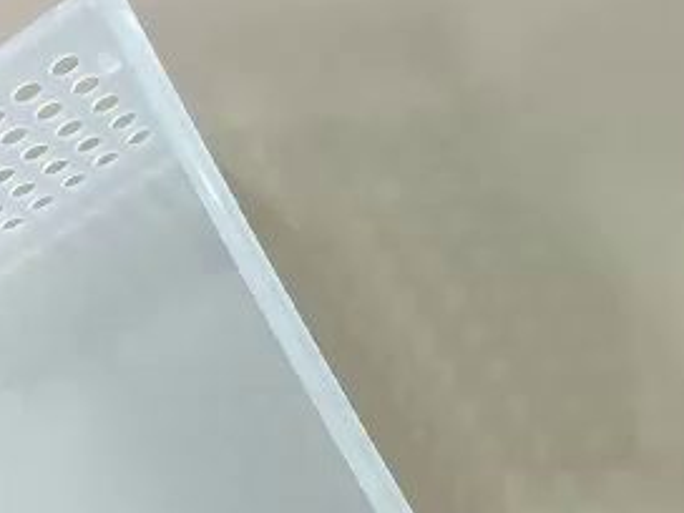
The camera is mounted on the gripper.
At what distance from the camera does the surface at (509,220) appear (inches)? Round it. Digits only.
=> 10
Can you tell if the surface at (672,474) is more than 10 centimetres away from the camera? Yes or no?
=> Yes
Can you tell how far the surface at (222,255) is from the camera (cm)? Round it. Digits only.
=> 27
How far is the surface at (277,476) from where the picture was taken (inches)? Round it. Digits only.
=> 10
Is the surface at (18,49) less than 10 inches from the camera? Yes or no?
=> Yes
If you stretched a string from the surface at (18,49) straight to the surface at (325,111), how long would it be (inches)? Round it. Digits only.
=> 4
